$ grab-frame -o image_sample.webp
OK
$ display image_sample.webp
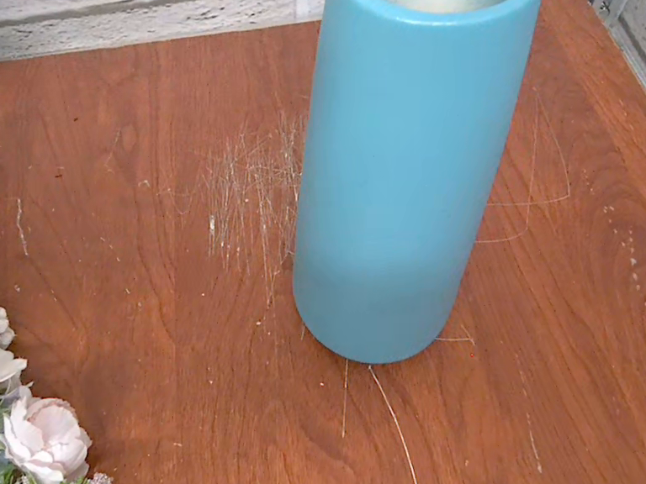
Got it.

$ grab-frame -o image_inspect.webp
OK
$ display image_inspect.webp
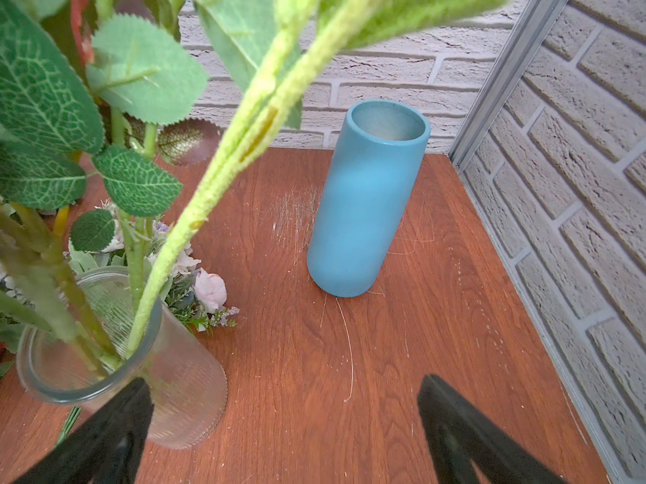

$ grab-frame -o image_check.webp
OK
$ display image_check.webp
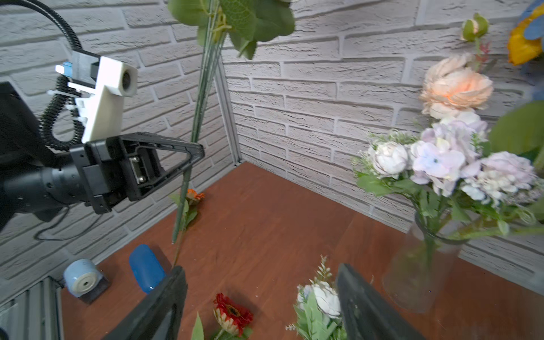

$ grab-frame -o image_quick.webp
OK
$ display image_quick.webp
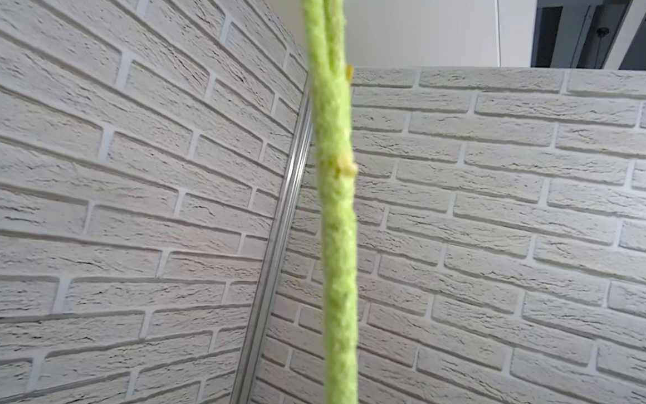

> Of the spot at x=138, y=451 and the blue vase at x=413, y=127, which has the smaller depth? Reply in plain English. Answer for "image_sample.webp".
the blue vase at x=413, y=127
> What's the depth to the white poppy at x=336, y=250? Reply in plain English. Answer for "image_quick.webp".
Roughly 7.1 cm from the viewpoint.
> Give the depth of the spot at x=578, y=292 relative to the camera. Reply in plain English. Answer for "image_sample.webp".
38.7 cm.
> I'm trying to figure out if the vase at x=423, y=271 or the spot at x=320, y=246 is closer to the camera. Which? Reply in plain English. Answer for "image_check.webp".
The vase at x=423, y=271.
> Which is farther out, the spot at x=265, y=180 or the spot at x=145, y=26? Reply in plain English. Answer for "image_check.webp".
It's the spot at x=265, y=180.
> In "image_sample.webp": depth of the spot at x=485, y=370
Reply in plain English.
35.5 cm, roughly.
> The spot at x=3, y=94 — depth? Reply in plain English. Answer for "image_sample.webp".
I'd estimate 47.3 cm.
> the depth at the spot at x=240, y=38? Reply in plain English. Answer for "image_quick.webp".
Its depth is about 67.3 cm.
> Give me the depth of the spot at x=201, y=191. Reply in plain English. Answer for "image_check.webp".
Depth: 84.8 cm.
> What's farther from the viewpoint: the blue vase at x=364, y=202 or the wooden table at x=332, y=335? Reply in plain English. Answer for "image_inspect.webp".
The wooden table is farther.
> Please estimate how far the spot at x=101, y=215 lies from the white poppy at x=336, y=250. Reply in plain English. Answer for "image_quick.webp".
They're about 53.2 cm apart.
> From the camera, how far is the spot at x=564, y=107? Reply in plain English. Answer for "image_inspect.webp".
42.9 cm or so.
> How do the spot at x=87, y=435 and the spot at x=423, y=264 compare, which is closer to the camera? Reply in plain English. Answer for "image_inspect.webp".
The nearer one is the spot at x=87, y=435.
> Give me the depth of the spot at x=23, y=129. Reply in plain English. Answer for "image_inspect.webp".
Roughly 7.3 cm from the viewpoint.
